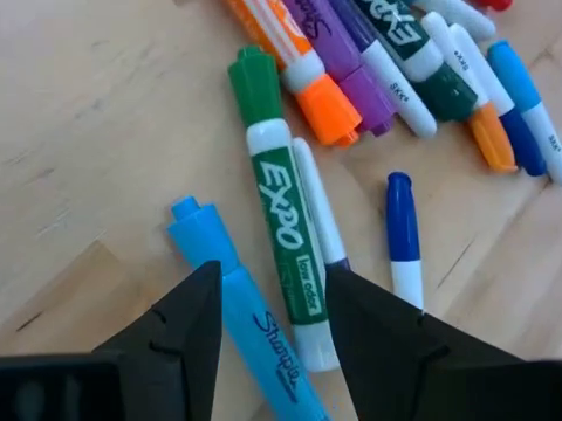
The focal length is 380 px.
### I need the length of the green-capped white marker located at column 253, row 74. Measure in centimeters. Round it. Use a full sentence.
At its longest, the green-capped white marker located at column 253, row 74 measures roughly 12cm.

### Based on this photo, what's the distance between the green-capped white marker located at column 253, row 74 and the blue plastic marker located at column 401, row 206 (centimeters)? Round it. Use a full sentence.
The real-world distance between the green-capped white marker located at column 253, row 74 and the blue plastic marker located at column 401, row 206 is approximately 8cm.

